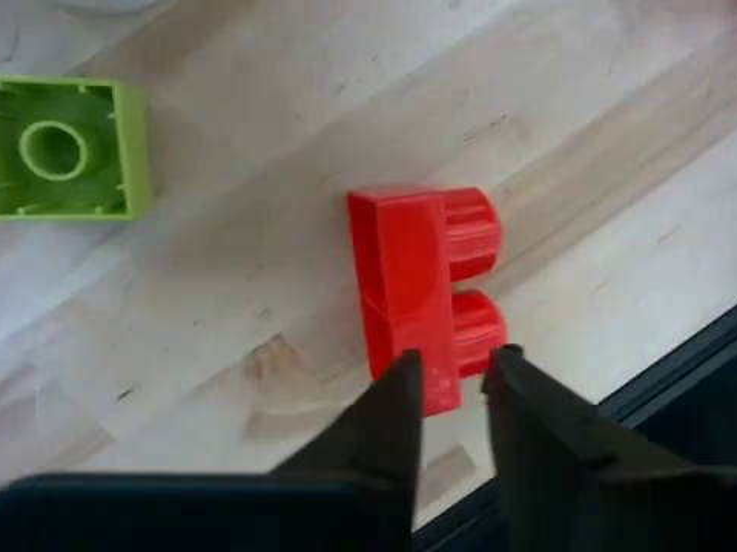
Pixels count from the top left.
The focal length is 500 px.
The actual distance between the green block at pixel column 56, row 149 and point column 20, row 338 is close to 60 mm.
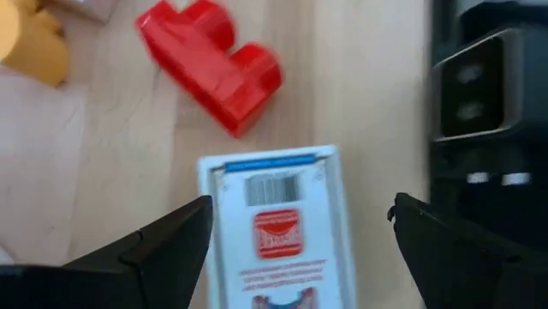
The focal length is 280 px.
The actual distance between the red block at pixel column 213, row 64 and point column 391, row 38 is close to 108 mm.
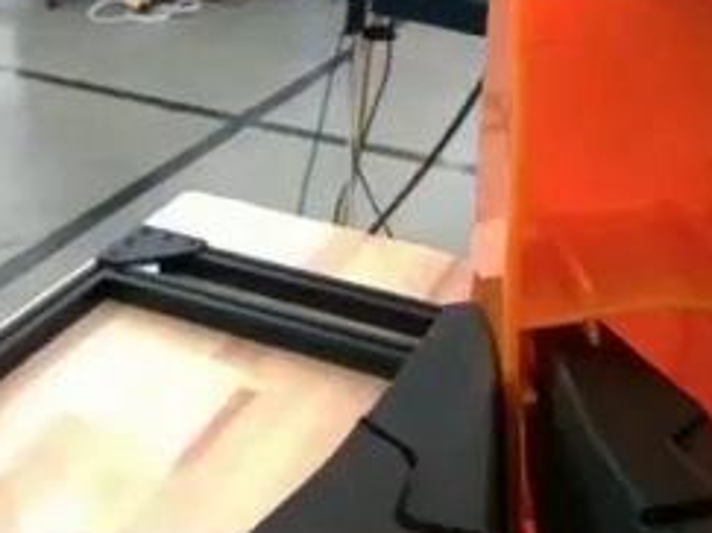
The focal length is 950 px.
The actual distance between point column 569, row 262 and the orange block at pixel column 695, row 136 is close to 17 mm.
